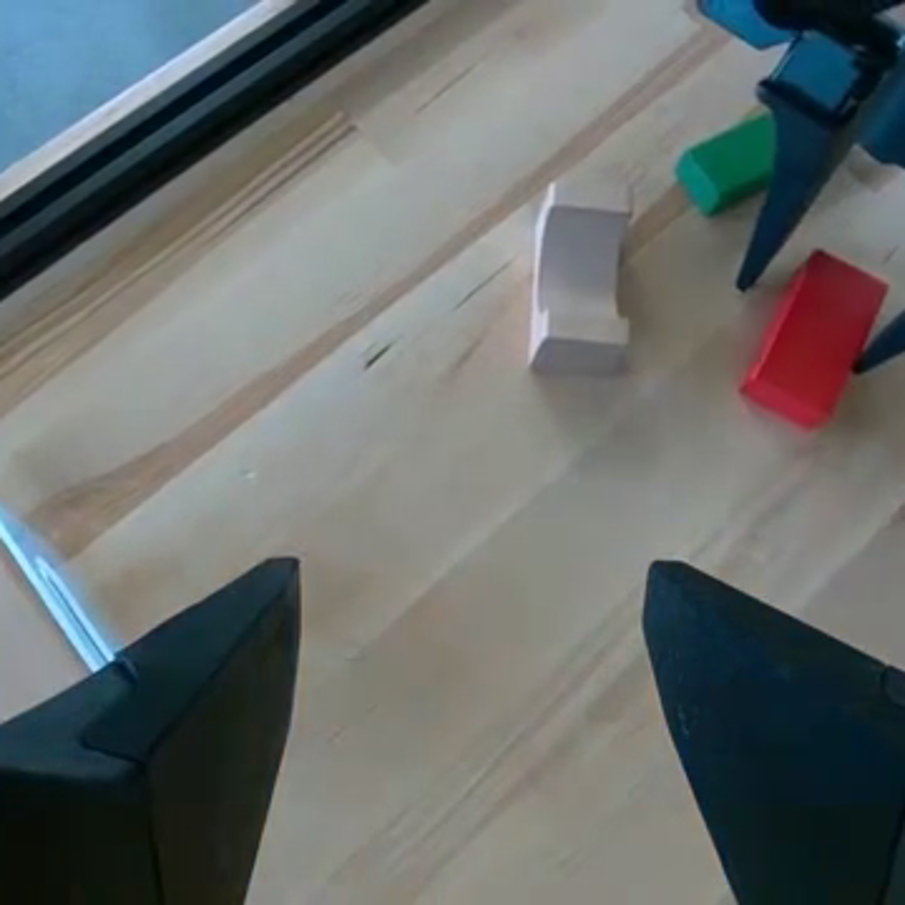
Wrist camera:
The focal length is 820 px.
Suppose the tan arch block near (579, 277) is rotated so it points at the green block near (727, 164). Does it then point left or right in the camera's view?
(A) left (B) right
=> B
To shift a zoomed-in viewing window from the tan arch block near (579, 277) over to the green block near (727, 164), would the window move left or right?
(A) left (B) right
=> B
